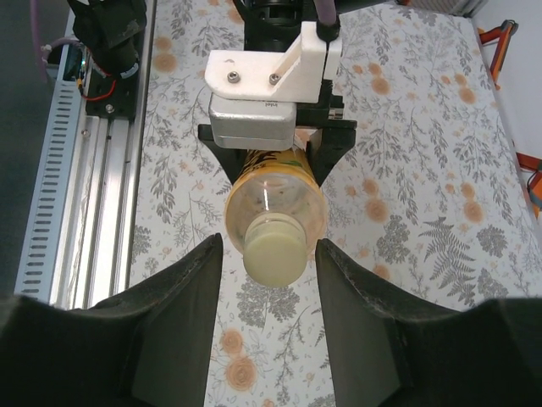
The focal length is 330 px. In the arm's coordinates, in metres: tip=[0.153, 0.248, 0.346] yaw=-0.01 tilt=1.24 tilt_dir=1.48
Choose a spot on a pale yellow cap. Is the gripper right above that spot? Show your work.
Pale yellow cap: at (275, 241)
Spot straight below the gripper: (268, 245)
Gap right in the image ≈ 0.003 m
Gap up in the image ≈ 0.001 m
Image right, in the arm's axes = (cos(yaw), sin(yaw)) = (cos(-0.01), sin(-0.01)) = (1.000, -0.010)
Image up, in the arm's axes = (-sin(yaw), cos(yaw)) = (0.010, 1.000)
Move = gap right × image right + gap up × image up = 0.003 × (1.000, -0.010) + 0.001 × (0.010, 1.000) = (0.003, 0.001) m
New position = tip + move = (0.153, 0.248) + (0.003, 0.001) = (0.156, 0.249) m
Distance to move = √(0.003² + 0.001²) = 0.003 m
Lined up (within 0.02 m)? 0.003 < 0.02, so yes
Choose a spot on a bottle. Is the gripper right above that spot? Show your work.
Bottle: at (275, 203)
Spot straight below the gripper: (268, 245)
Gap right in the image ≈ 0.009 m
Gap up in the image ≈ 0.028 m
Image right, in the arm's axes = (cos(yaw), sin(yaw)) = (cos(-0.01), sin(-0.01)) = (1.000, -0.010)
Image up, in the arm's axes = (-sin(yaw), cos(yaw)) = (0.010, 1.000)
Move = gap right × image right + gap up × image up = 0.009 × (1.000, -0.010) + 0.028 × (0.010, 1.000) = (0.009, 0.028) m
New position = tip + move = (0.153, 0.248) + (0.009, 0.028) = (0.162, 0.276) m
Distance to move = √(0.009² + 0.028²) = 0.029 m
Lined up (within 0.02 m)? 0.029 ≥ 0.02, so no
